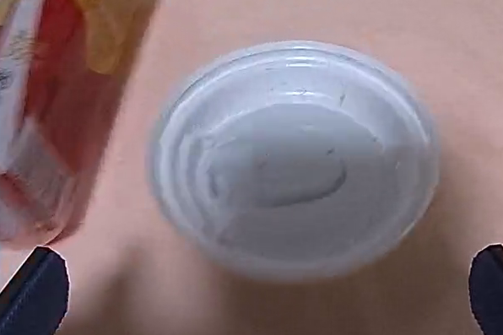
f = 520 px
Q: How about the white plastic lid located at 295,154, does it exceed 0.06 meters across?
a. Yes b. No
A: a. Yes
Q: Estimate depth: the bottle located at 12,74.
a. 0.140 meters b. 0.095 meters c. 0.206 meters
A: a. 0.140 meters
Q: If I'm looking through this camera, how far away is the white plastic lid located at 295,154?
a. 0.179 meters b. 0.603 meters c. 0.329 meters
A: a. 0.179 meters
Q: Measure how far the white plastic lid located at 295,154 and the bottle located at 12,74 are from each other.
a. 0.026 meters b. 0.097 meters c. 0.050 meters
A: b. 0.097 meters
